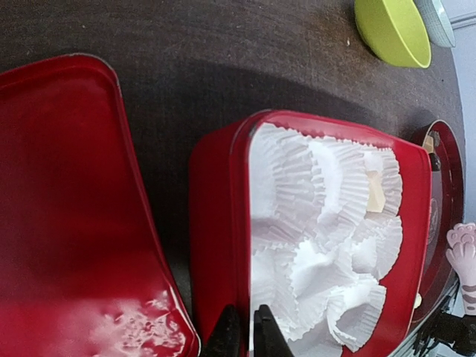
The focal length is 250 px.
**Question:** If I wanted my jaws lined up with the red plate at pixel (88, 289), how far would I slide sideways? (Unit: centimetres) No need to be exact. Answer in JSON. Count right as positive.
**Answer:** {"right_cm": -8}

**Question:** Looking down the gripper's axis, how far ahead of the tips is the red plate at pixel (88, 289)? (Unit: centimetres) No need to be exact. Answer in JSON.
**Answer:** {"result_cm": 1}

